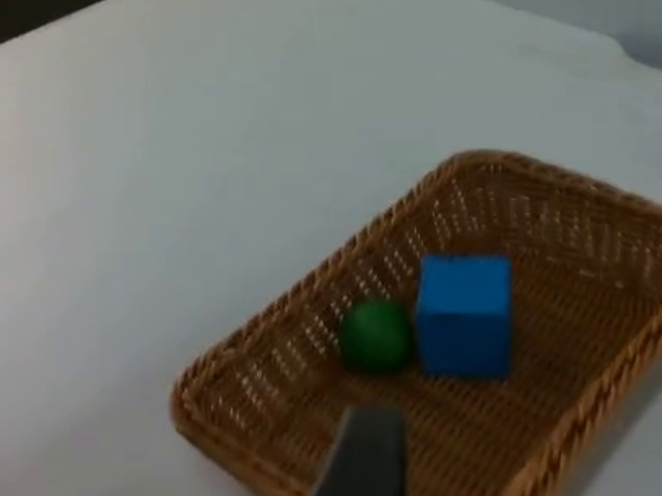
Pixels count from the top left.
Q1. Hey, how would you shift the blue cube at pixel column 464, row 291 so it ends up where the green ball at pixel column 378, row 343 is? Use the camera's left/right, up/down and forward/back. Report lengths in cm. Use signs: + is right and up and forward. Return JSON.
A1. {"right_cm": -4.8, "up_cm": -3.0, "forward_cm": 0.9}

Q2. If the blue cube at pixel column 464, row 291 were picked up and set down at the wicker basket at pixel column 615, row 270, which way would it have moved across the image: left or right? Return JSON.
A2. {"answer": "right"}

Q3. Looking at this image, is the blue cube at pixel column 464, row 291 too wide for a gripper whose fingers open to 8.7 cm? Return JSON.
A3. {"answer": false}

Q4. Based on the image, is the green ball more than 5.3 cm across? Return JSON.
A4. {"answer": false}

